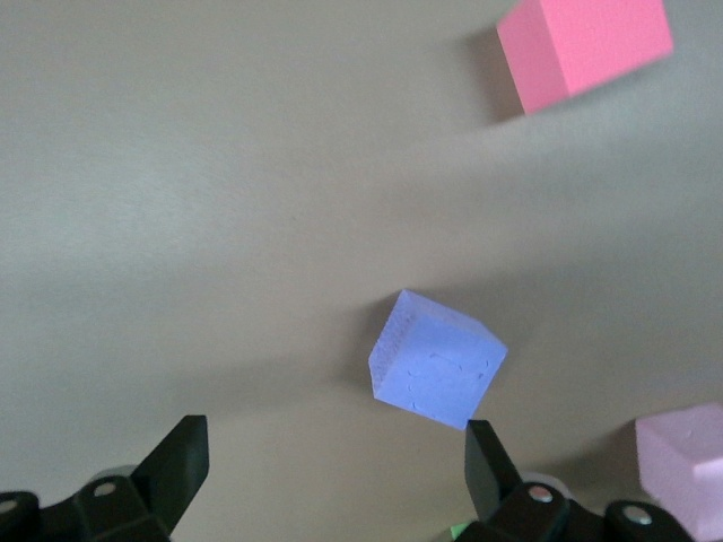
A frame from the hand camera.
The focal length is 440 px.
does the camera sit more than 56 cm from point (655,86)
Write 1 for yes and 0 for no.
0

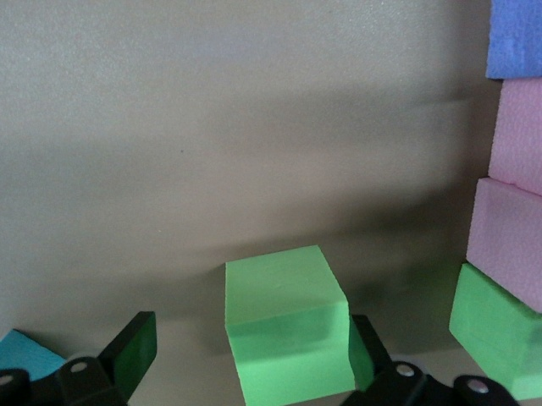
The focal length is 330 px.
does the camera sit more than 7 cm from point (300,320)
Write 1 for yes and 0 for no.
1

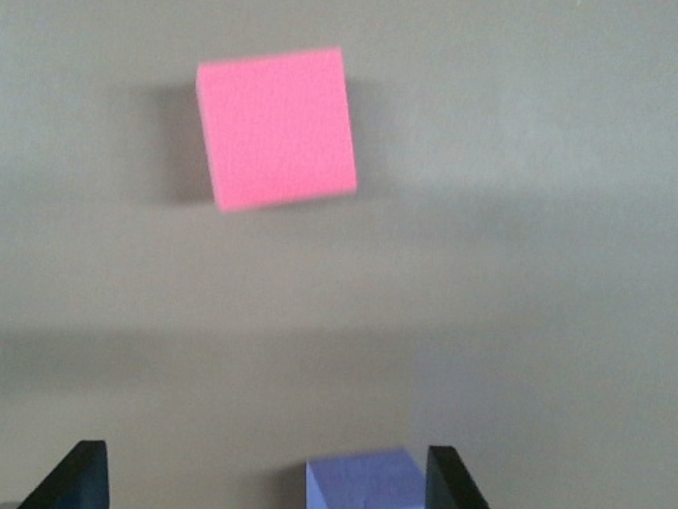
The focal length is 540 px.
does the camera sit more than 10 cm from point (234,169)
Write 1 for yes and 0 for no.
1

